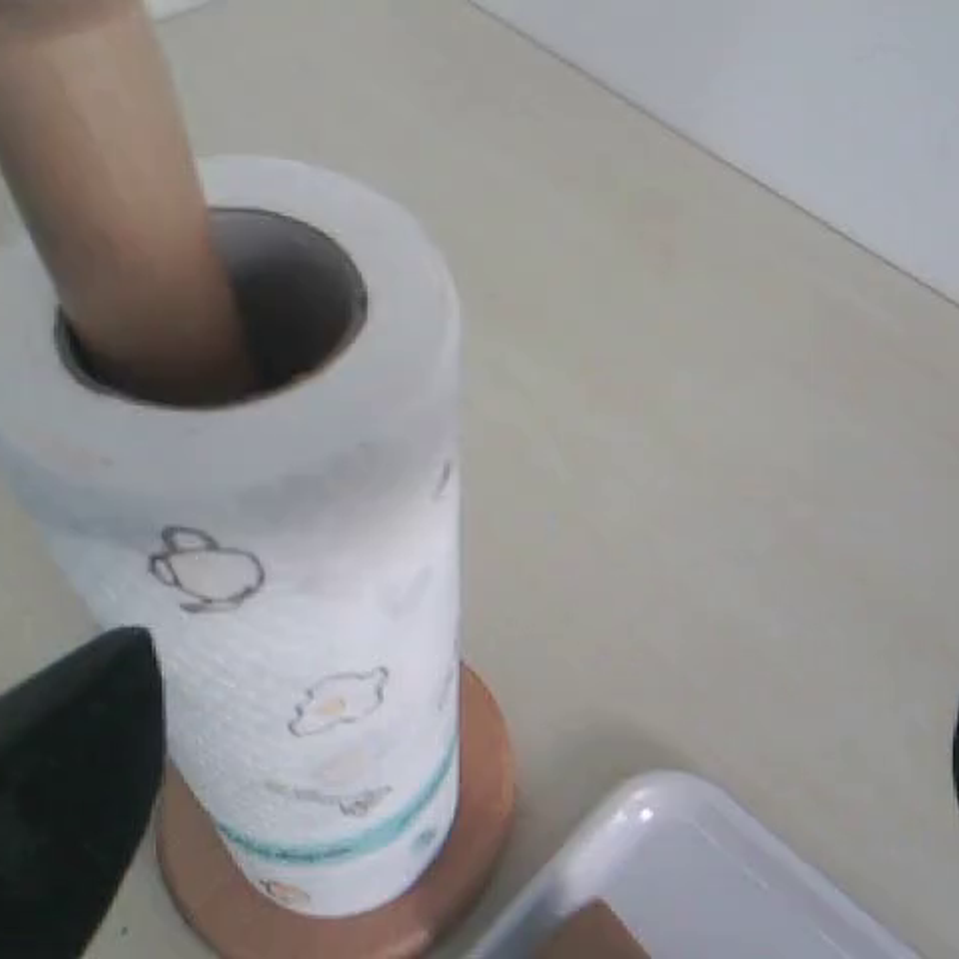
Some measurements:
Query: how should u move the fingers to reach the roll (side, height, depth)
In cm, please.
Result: I'd say 4.2 cm to the left, 1.0 cm up and 2.7 cm forward.
